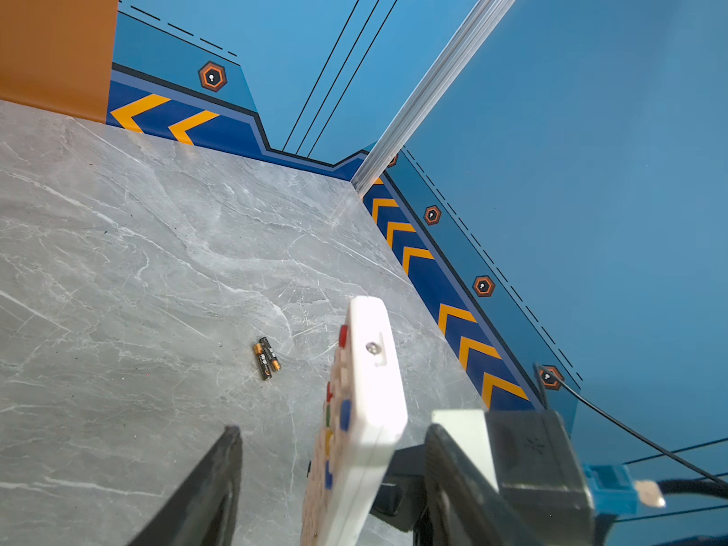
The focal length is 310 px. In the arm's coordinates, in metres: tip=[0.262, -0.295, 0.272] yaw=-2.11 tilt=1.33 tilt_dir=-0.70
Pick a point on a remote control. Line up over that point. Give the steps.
Remote control: at (366, 378)
Going straight down, the gripper lands at: (332, 444)
Offset right in the picture ~ -0.003 m
Offset up in the picture ~ 0.010 m
Picture right, in the arm's axes = (cos(yaw), sin(yaw)) = (cos(-2.11), sin(-2.11)) = (-0.513, -0.858)
Picture up, in the arm's axes = (-sin(yaw), cos(yaw)) = (0.858, -0.513)
Move = offset right * picture right + offset up * picture up = -0.003 * (-0.513, -0.858) + 0.010 * (0.858, -0.513) = (0.010, -0.003) m
Goal = tip + move = (0.262, -0.295) + (0.010, -0.003) = (0.272, -0.298) m
Distance to move = sqrt(0.010**2 + (-0.003)**2) = 0.010 m
Lined up before the move (within 0.02 m)? 0.010 < 0.02, so yes
